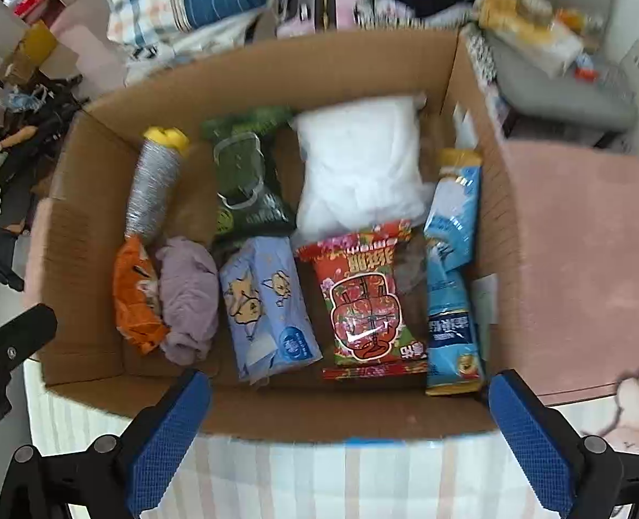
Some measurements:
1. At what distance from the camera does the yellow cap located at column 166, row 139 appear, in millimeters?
234 mm
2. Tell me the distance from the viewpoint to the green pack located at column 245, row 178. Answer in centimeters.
24 cm
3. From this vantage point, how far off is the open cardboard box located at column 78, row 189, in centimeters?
24 cm
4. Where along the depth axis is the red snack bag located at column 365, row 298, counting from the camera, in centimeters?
21 cm
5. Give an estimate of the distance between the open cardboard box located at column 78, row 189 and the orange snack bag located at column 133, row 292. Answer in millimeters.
110 mm
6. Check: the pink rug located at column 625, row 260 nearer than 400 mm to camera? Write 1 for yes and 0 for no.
1
